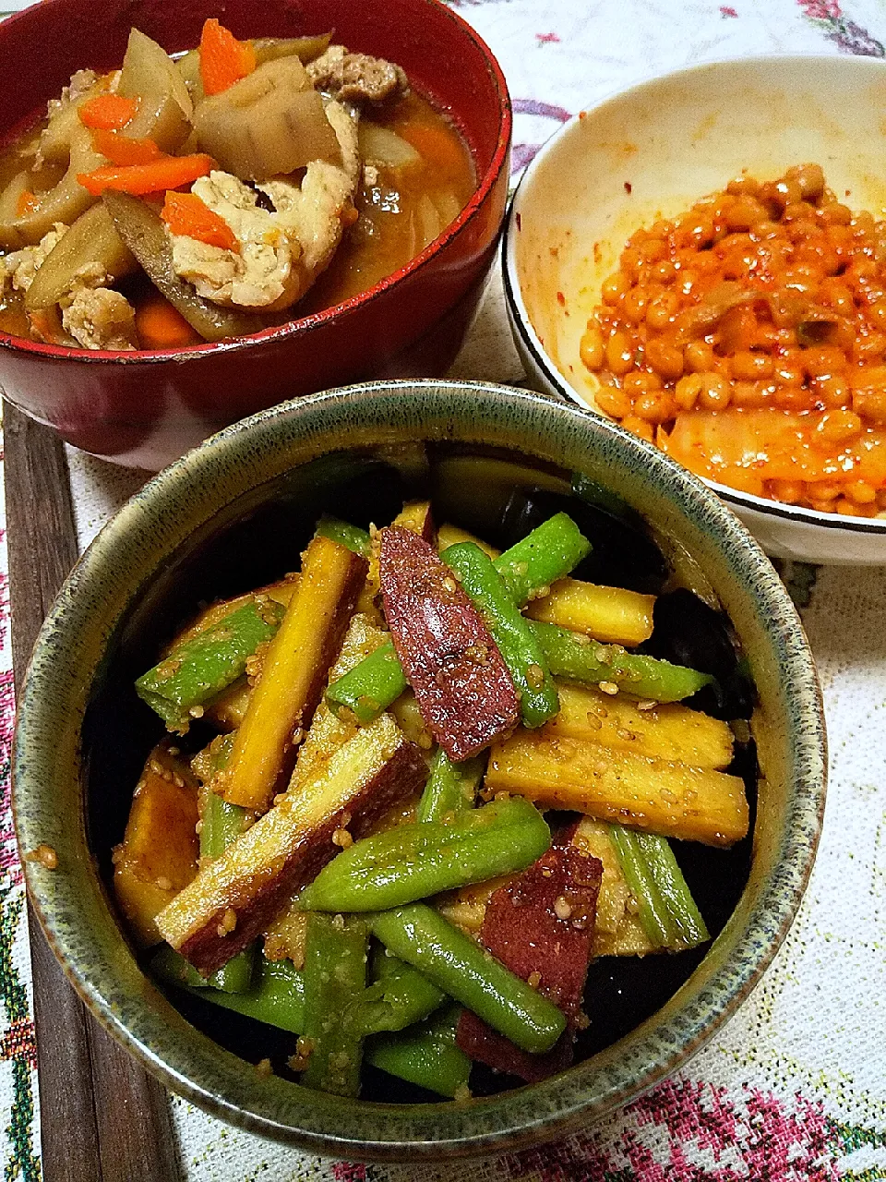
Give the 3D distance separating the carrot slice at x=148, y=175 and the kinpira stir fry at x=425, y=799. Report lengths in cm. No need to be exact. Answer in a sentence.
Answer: The carrot slice at x=148, y=175 and the kinpira stir fry at x=425, y=799 are 14 centimetres apart.
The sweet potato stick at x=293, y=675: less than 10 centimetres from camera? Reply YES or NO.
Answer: NO
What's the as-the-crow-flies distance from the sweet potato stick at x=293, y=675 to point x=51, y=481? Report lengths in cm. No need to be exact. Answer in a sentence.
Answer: The actual distance between the sweet potato stick at x=293, y=675 and point x=51, y=481 is close to 11 centimetres.
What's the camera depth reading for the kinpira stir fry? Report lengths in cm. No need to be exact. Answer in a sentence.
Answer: As far as I can tell, the kinpira stir fry is 21 centimetres from the camera.
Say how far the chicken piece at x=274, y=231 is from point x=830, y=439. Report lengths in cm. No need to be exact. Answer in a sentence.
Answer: The distance from the chicken piece at x=274, y=231 to point x=830, y=439 is 13 centimetres.
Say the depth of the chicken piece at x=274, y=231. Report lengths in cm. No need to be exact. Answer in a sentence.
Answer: The chicken piece at x=274, y=231 appears at a camera distance of 26 centimetres.
